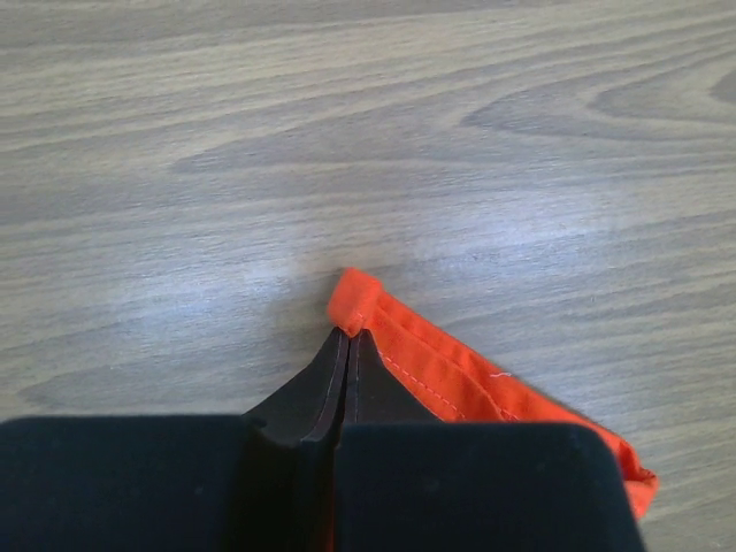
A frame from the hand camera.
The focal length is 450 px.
Q1. Find the folded orange hem and give the pixel. Answer "NOT_FOUND" if you can't see it.
A1. 437,362

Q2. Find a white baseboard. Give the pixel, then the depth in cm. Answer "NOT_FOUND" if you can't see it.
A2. NOT_FOUND

Q3. If I'm looking through this camera, how far away is point 692,460? A rough figure will do.
A3. 17 cm

Q4. Depth of point 482,109 from the viewer? A rough figure will do.
A4. 15 cm

